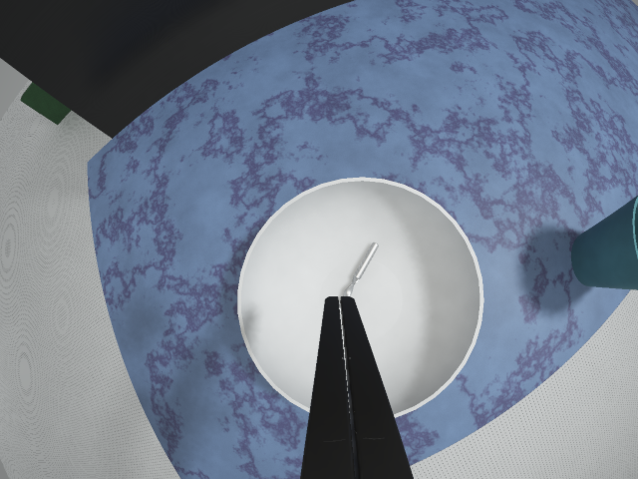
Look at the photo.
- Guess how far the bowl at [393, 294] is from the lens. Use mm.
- It's roughly 239 millimeters from the lens.
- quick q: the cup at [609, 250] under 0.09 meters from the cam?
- No.
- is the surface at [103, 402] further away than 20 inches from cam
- Yes.
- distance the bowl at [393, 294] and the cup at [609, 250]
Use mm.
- Close to 204 millimeters.
